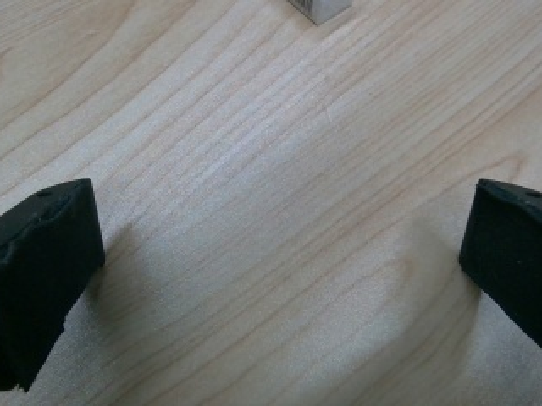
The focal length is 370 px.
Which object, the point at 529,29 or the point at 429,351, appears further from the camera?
the point at 529,29

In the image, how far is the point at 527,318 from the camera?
0.234 feet

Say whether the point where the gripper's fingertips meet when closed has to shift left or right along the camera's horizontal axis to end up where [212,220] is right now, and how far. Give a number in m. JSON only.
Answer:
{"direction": "left", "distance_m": 0.021}

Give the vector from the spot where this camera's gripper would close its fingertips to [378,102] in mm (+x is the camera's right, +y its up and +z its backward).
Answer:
(27, 37, -1)

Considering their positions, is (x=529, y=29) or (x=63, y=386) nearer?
(x=63, y=386)

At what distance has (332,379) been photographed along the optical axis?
0.275ft

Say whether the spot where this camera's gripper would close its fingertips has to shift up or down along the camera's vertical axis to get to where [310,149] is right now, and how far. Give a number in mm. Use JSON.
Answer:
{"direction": "up", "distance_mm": 22}

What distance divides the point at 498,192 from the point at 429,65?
6.2 cm

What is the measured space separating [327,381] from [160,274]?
4.7 cm

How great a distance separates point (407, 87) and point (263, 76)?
4.5 cm

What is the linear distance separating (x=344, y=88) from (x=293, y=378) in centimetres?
8.4

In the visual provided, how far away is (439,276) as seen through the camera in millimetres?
94

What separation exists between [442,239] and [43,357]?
0.094 metres

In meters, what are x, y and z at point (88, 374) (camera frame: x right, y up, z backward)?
(-0.042, -0.039, -0.081)

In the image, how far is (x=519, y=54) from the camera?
0.124 metres

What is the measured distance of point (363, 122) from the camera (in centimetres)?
11.1

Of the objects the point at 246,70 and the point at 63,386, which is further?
the point at 246,70

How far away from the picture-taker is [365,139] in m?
0.109

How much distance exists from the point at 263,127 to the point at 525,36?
0.097 metres

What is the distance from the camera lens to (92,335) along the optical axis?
0.278 ft

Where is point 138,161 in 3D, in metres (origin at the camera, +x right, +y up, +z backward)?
(-0.038, 0.012, -0.102)

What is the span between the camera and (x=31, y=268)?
0.059 m

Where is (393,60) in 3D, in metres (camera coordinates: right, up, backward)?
(0.040, 0.047, -0.121)

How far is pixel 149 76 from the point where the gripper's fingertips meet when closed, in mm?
64

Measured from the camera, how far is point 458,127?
0.367 ft
